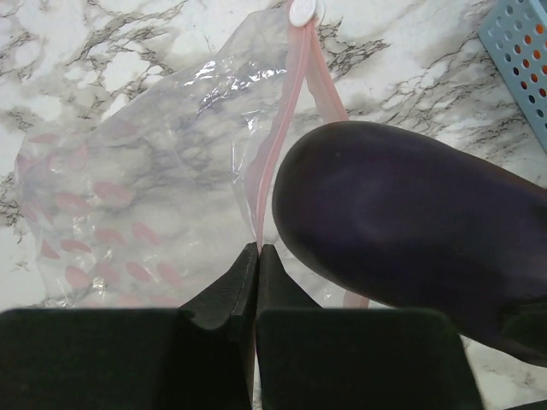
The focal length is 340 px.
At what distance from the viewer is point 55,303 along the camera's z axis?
373mm

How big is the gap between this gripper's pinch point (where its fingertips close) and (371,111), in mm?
252

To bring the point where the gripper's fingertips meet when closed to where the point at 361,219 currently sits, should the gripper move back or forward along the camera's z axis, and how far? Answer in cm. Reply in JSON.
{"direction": "back", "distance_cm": 3.2}

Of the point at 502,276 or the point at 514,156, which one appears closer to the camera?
the point at 502,276

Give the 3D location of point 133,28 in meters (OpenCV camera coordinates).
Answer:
(-0.164, -0.208, 0.381)

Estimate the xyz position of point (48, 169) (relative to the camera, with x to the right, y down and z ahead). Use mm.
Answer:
(-259, -45, 376)

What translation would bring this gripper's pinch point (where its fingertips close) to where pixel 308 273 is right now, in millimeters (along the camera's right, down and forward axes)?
(39, 47, 194)

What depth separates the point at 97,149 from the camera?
0.37 meters

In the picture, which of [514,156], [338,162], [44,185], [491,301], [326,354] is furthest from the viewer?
[44,185]

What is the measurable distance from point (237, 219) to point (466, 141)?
0.802 ft

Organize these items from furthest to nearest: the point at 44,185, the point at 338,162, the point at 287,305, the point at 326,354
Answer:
the point at 44,185 > the point at 338,162 > the point at 287,305 > the point at 326,354

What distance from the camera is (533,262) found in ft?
0.31

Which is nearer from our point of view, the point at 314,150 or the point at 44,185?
the point at 314,150

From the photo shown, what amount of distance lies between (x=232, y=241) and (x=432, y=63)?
0.28 metres

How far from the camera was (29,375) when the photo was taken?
0.03 metres

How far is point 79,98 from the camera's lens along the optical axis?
1.258ft

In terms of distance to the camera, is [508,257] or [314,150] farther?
[314,150]

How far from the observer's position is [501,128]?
0.33 m

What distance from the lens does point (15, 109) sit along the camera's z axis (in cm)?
39.2

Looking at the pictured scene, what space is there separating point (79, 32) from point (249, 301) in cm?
44.2

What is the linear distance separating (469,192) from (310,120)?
26.1cm

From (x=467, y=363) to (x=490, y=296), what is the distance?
0.09m

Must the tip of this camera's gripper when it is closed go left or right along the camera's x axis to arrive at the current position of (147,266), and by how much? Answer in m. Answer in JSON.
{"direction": "left", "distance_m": 0.132}

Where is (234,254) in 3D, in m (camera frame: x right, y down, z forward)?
(-0.044, 0.047, 0.350)

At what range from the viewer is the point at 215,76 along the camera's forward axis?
365mm

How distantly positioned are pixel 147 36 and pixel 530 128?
417mm

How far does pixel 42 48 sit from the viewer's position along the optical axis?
393 mm
